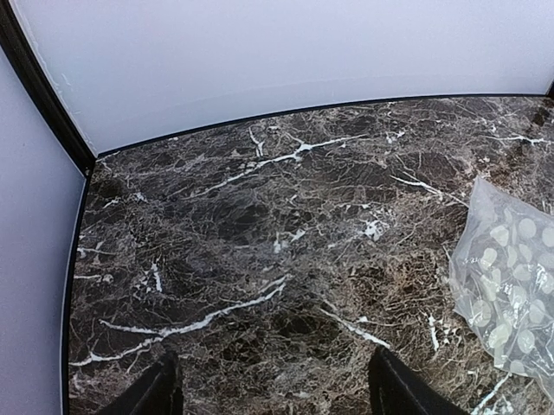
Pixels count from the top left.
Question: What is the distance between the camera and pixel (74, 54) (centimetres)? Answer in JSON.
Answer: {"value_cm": 34.1}

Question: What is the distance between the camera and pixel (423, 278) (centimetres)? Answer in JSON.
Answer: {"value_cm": 30.3}

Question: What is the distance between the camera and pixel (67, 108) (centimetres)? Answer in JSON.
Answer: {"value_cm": 40.9}

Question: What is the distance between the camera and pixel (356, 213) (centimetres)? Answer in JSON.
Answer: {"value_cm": 36.1}

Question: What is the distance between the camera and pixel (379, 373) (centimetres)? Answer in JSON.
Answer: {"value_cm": 8.3}

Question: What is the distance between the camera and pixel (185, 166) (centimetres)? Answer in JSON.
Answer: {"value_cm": 43.2}

